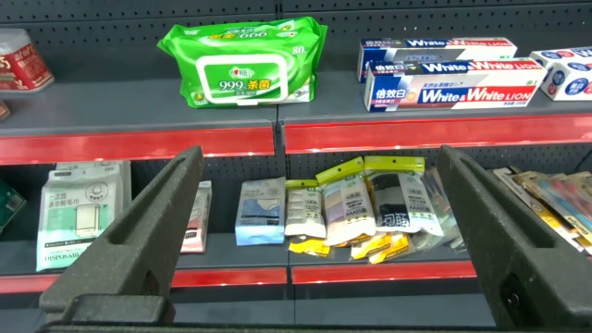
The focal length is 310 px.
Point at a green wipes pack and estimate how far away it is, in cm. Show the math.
Pixel: (247, 61)
Edge pixels: (179, 67), (318, 59)
Apparent span = √((318 − 179)² + (67 − 59)²) = 139 px
True span ≈ 18.4 cm
Depth = focal length × true span / apparent span = 310 × 18.4 / 139 = 41.0 cm
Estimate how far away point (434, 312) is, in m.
0.957
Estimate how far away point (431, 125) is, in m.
0.421
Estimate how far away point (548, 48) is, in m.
0.577
